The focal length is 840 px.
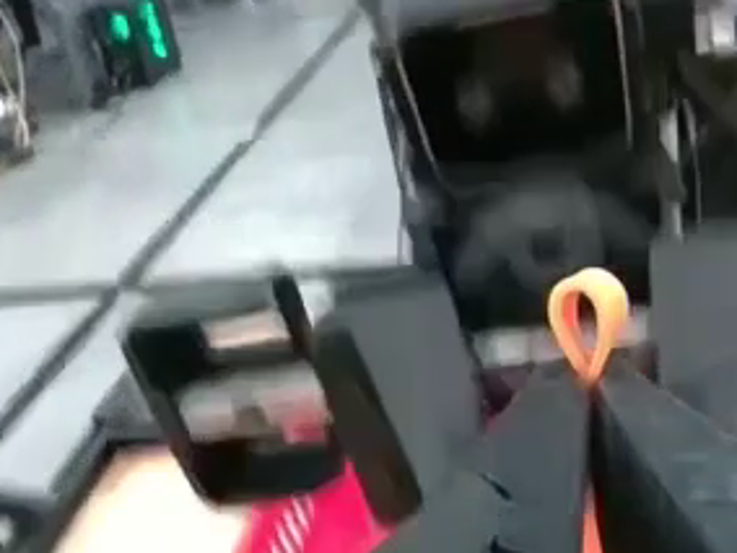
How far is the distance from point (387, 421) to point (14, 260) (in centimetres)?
318.7

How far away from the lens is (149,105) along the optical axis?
4472mm

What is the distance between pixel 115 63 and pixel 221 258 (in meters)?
2.341

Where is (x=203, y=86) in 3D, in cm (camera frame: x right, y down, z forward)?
(-84.8, -100.2, 458.3)

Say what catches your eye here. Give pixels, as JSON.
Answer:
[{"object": "orange rubber band", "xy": [585, 318]}]

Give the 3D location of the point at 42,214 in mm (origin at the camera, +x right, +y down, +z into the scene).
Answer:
(-1223, -243, 3440)

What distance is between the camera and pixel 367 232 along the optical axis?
9.098 ft

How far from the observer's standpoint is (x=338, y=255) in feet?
8.750

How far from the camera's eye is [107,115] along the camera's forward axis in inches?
175.42

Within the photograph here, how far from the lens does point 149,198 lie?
3.372 m

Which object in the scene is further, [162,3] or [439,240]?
[162,3]

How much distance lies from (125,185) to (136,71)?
4.699ft

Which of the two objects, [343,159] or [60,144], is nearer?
[343,159]

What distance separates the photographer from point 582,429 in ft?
0.269

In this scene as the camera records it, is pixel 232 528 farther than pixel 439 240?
Yes

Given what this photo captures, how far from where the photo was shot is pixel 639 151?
0.167 metres

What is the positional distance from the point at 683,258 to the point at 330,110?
3802 mm

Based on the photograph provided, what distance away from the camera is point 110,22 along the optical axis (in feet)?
15.208
